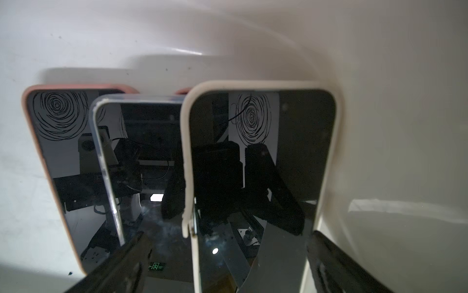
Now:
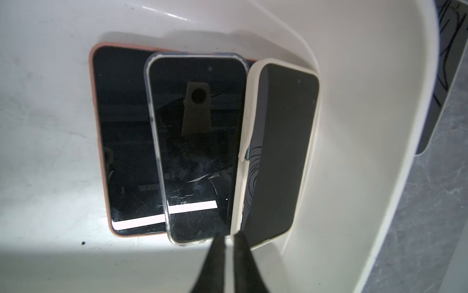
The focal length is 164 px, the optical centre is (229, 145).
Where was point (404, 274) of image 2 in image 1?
out of view
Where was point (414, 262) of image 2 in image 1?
out of view
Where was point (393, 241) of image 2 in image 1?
out of view
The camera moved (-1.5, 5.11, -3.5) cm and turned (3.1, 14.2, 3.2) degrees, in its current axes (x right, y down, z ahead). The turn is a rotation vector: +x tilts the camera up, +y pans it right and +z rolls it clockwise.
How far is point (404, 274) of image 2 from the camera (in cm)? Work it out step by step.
Same point in image 1: out of view, so can't triangulate
Depth: about 26.7 cm
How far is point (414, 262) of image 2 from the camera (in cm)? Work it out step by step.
Same point in image 1: out of view, so can't triangulate
Depth: about 26.6 cm
